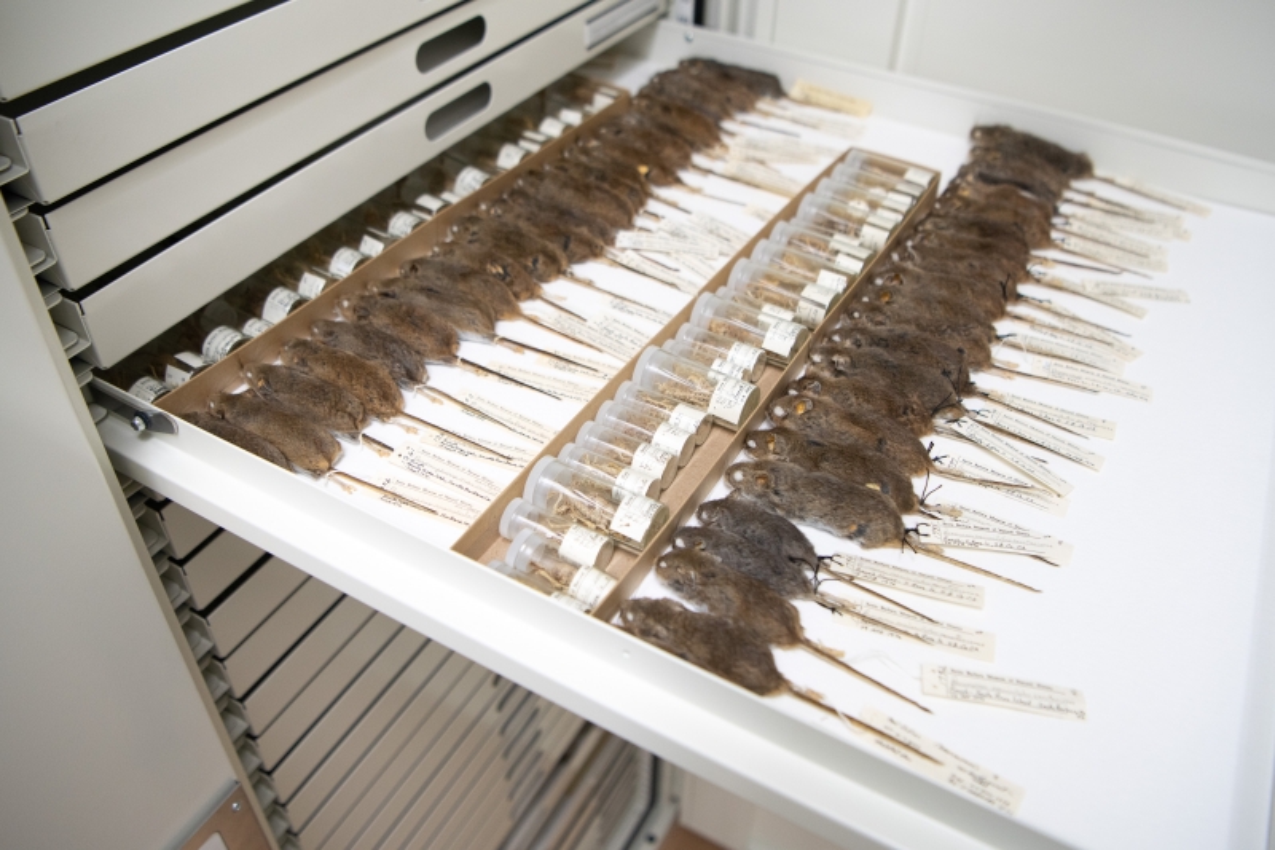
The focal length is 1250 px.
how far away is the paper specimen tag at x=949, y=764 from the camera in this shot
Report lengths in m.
0.611m
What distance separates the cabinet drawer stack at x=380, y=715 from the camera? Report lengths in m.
1.026m
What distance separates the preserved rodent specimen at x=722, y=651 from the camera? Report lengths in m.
0.642m
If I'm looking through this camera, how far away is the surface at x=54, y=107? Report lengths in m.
0.637m
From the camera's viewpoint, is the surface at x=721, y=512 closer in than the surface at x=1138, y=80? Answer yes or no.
yes
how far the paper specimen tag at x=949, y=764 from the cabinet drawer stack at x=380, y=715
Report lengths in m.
0.557m
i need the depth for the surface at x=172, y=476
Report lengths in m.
0.705m
